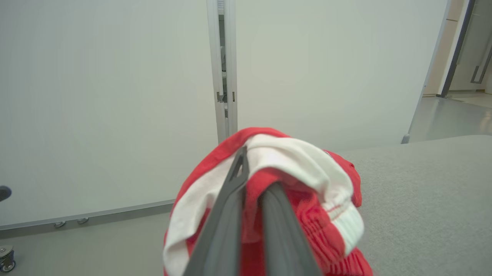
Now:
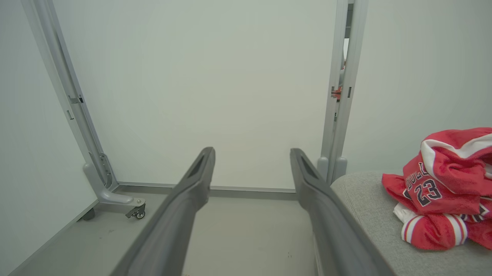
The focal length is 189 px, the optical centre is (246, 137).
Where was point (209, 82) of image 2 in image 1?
[78, 90]
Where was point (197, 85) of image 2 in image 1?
[62, 94]
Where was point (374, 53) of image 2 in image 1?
[248, 59]
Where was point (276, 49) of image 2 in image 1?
[154, 53]
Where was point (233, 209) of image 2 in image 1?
[134, 230]
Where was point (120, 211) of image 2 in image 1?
out of view
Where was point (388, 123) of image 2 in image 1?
[270, 120]
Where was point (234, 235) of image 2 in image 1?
[134, 259]
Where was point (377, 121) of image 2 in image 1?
[260, 119]
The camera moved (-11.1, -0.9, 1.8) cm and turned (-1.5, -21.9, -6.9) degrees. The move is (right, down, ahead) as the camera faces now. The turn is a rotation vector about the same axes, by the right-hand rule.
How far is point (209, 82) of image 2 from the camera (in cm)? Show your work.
Match in image 1: (78, 90)
Lens distortion: too large to triangulate
Depth by eye ≈ 64.6 cm
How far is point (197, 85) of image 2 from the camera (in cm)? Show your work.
Match in image 1: (62, 94)
Lens distortion: too large to triangulate
Depth by eye ≈ 65.6 cm
